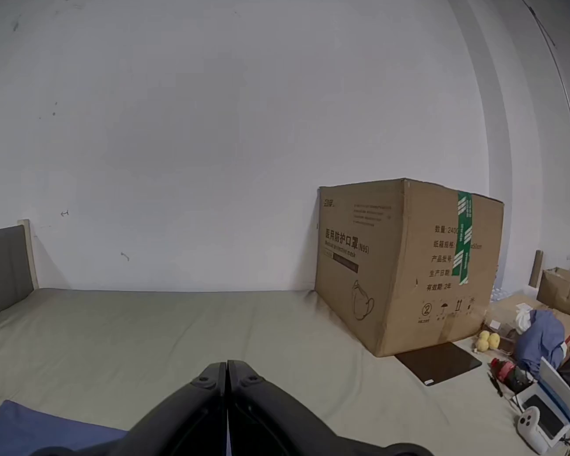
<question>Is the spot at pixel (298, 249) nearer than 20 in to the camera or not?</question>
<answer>no</answer>
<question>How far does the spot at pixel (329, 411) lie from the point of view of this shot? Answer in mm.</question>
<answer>424 mm or so.</answer>
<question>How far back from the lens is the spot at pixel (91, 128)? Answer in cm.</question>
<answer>Roughly 88.8 cm from the viewpoint.</answer>
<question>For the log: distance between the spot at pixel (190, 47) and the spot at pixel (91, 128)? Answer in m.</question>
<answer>It comes to 0.621 m.</answer>
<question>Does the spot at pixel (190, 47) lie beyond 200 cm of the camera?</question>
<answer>no</answer>
